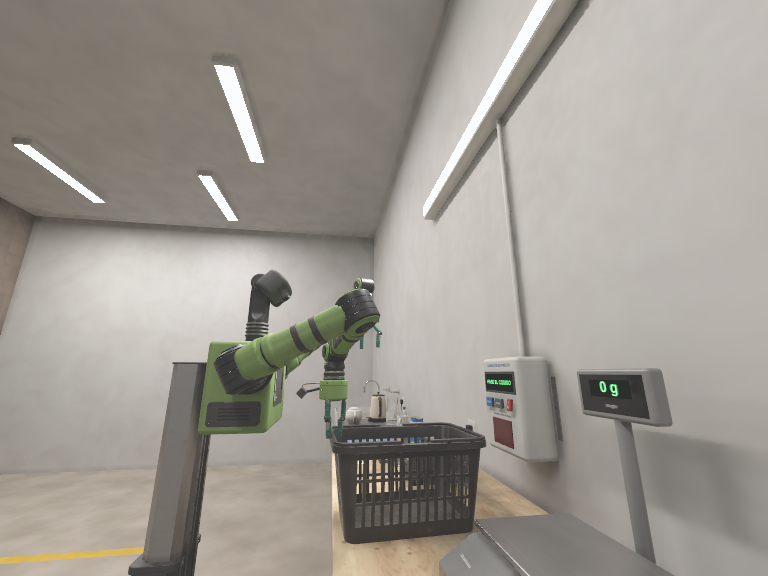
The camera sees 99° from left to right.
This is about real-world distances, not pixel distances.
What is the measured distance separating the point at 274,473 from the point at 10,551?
2.386 metres

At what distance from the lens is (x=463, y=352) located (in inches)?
66.19

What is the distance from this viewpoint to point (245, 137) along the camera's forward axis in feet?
10.801

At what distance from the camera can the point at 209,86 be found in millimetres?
2805

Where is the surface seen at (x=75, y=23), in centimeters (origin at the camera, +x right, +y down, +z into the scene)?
(-218.6, -187.5, 230.1)

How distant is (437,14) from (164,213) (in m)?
4.772

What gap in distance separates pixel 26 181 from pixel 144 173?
65.75 inches

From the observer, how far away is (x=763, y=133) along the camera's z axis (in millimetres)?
522

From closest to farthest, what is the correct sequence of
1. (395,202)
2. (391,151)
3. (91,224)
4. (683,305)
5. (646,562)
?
(646,562) → (683,305) → (391,151) → (395,202) → (91,224)

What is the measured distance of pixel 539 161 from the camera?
1107 mm

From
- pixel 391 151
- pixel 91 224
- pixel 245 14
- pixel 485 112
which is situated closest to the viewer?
pixel 485 112

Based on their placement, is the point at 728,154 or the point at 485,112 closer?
the point at 728,154

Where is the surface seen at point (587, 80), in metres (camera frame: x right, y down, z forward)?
(0.567, -0.578, 0.904)

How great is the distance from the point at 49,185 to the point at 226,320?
2.825 metres

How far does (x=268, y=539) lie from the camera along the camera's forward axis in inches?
103.60

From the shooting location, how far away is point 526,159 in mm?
1185

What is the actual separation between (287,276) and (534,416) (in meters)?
5.050

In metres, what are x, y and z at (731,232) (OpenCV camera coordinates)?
(0.599, -0.096, 0.559)

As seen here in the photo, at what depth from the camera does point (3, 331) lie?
4.688 meters

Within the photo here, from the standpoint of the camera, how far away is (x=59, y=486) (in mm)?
3838

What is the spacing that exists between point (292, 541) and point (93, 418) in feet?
12.880

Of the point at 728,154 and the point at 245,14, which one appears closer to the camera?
the point at 728,154

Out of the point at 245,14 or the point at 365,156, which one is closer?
the point at 245,14
